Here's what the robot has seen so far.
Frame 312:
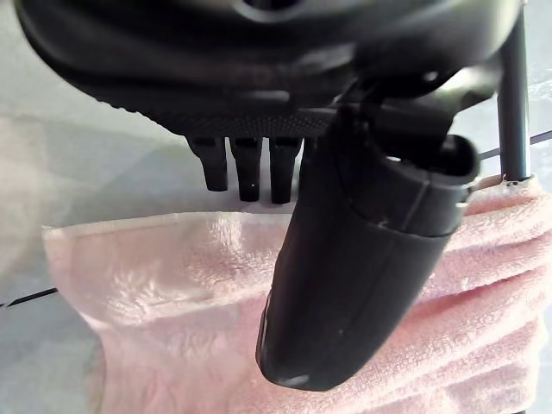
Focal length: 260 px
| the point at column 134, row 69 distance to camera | 1.7 inches. |
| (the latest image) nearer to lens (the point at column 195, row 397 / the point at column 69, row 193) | The point at column 195, row 397. |
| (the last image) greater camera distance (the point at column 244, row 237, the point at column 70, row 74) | The point at column 244, row 237. |
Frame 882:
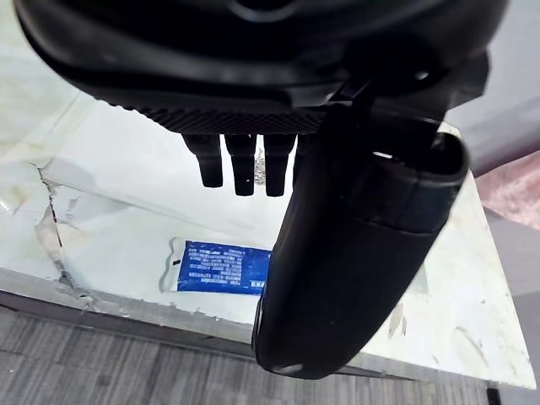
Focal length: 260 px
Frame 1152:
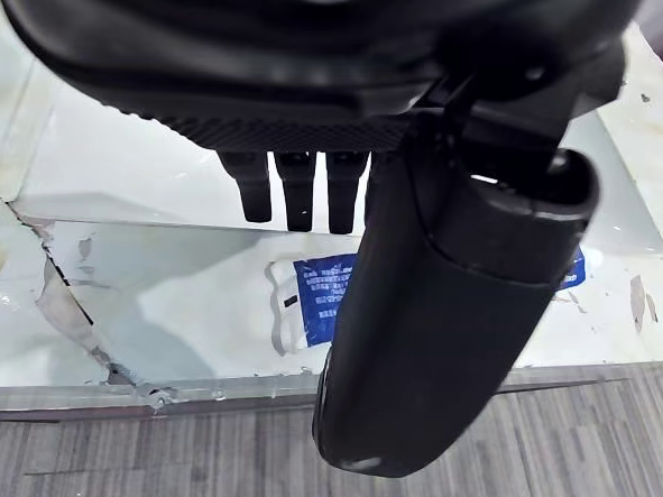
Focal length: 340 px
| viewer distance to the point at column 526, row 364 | 8.5 inches. |
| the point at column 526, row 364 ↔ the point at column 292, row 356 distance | 6.1 inches. |
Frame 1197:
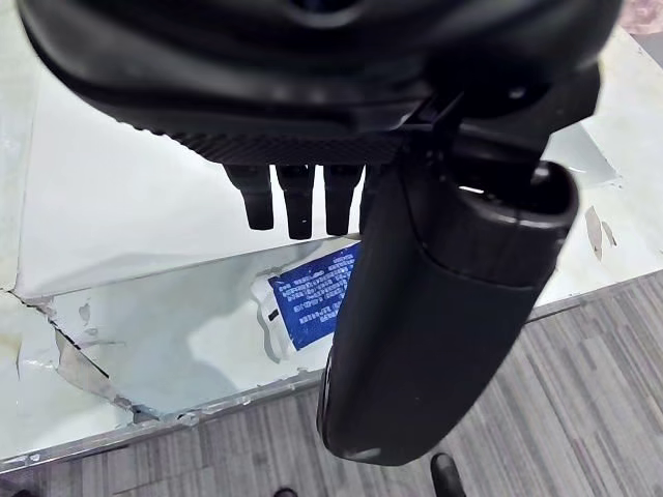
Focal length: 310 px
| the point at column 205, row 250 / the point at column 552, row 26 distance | 9.0 inches. |
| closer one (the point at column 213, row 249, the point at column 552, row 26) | The point at column 552, row 26. |
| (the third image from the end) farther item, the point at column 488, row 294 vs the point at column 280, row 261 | The point at column 488, row 294. |
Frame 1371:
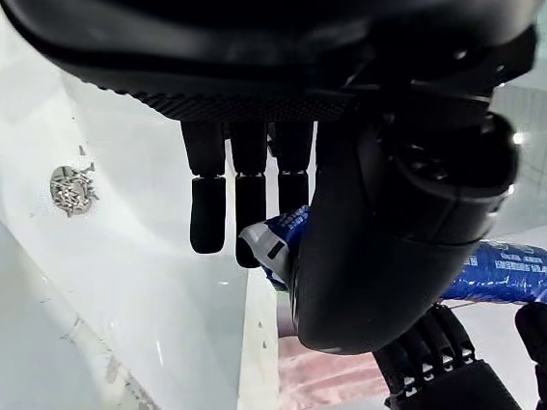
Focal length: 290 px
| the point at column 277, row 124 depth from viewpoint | 4.7 inches. |
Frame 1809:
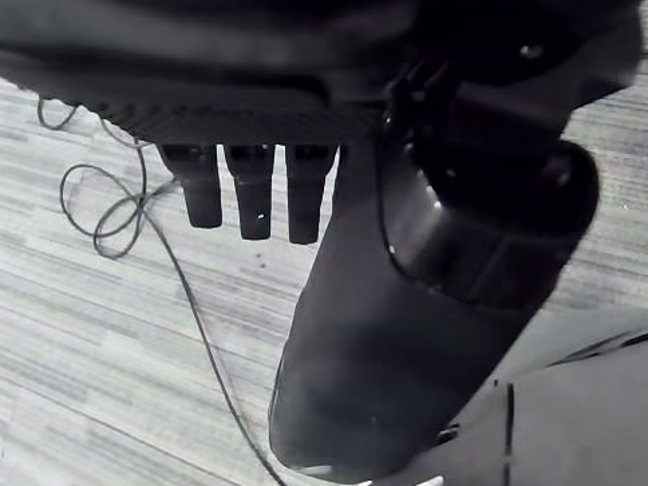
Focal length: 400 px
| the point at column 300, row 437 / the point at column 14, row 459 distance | 33.9 inches. |
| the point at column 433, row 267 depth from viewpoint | 2.5 inches. |
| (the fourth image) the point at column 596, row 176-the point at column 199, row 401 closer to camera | The point at column 199, row 401. |
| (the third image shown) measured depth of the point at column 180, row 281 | 7.7 inches. |
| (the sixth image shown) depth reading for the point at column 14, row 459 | 27.1 inches. |
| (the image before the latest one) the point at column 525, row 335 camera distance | 5.5 inches. |
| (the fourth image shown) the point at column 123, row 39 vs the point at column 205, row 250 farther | The point at column 205, row 250. |
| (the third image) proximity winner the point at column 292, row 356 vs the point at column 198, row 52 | The point at column 198, row 52. |
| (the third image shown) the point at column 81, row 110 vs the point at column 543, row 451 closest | The point at column 81, row 110. |
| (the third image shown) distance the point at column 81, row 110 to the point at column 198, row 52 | 9.9 inches. |
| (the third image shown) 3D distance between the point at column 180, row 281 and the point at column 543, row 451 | 47.5 inches. |
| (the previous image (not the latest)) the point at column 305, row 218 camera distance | 4.6 inches. |
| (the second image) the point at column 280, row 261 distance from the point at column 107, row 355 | 38.9 inches. |
